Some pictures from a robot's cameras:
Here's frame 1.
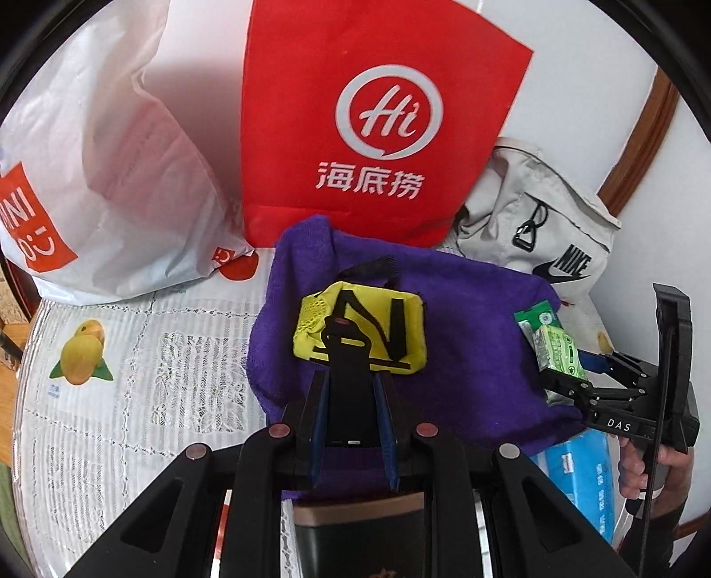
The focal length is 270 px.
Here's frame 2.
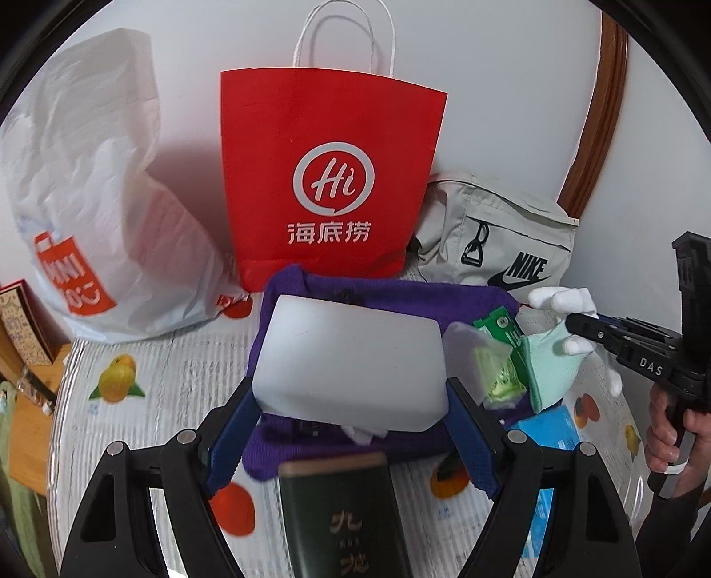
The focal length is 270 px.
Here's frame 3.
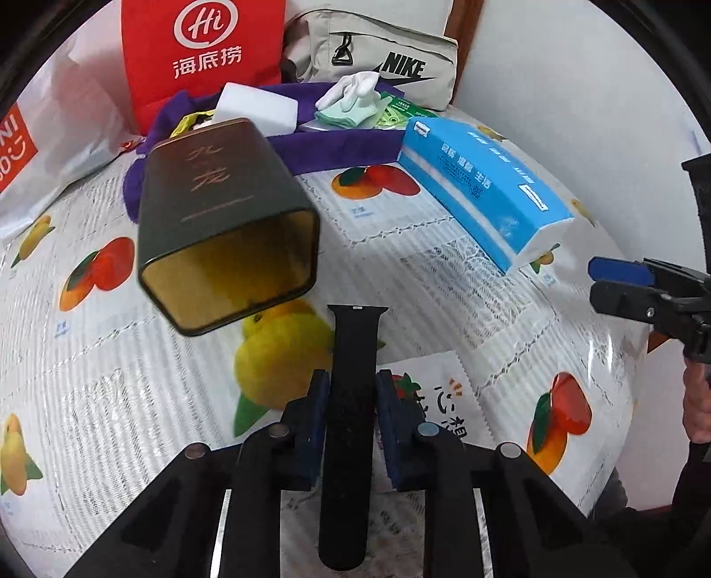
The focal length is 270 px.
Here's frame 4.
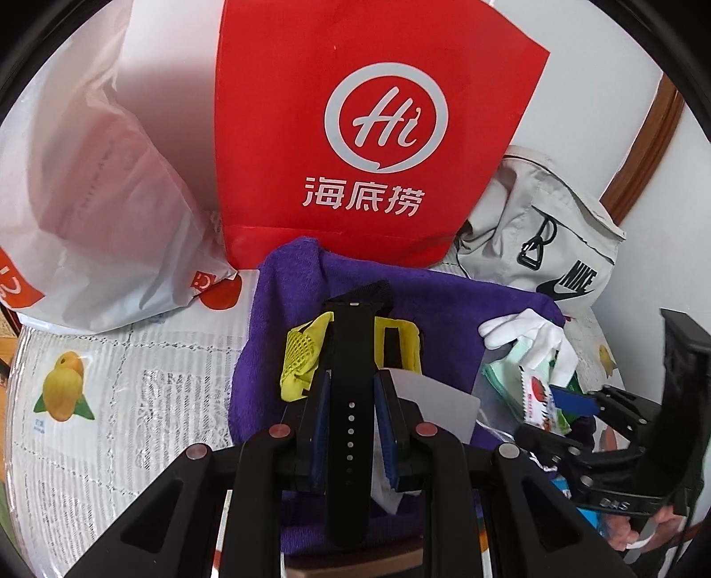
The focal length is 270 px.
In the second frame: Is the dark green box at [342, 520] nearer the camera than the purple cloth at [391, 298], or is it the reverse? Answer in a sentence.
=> Between the dark green box at [342, 520] and the purple cloth at [391, 298], the one closer to the camera is the dark green box.
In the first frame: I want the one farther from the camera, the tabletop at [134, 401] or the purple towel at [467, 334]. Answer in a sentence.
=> As for the tabletop at [134, 401] and the purple towel at [467, 334], the farther away is the purple towel.
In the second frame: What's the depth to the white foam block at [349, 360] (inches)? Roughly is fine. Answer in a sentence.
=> In camera coordinates, the white foam block at [349, 360] has a depth of 4 in.
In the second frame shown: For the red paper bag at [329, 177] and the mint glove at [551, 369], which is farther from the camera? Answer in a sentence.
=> Looking at the red paper bag at [329, 177] and the mint glove at [551, 369], the one further back is the red paper bag.
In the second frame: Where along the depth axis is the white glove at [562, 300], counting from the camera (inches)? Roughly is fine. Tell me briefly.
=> The depth of the white glove at [562, 300] is 6 in.
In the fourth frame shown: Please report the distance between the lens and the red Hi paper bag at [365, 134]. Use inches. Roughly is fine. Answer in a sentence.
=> The camera sees the red Hi paper bag at [365, 134] at a depth of 6 in.
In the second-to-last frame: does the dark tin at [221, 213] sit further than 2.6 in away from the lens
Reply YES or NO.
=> YES
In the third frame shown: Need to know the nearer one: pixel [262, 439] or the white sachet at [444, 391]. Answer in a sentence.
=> Between pixel [262, 439] and the white sachet at [444, 391], the one that comes first in depth is pixel [262, 439].
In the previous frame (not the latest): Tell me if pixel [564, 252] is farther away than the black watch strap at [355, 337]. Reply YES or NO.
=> YES
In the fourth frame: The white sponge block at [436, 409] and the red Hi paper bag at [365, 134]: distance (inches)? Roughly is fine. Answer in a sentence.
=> A string stretched from the white sponge block at [436, 409] to the red Hi paper bag at [365, 134] would measure 7 in.
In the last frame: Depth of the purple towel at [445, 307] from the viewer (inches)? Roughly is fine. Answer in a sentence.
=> The photo places the purple towel at [445, 307] at a depth of 11 in.
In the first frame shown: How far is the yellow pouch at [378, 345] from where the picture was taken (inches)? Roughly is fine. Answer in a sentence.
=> The photo places the yellow pouch at [378, 345] at a depth of 8 in.
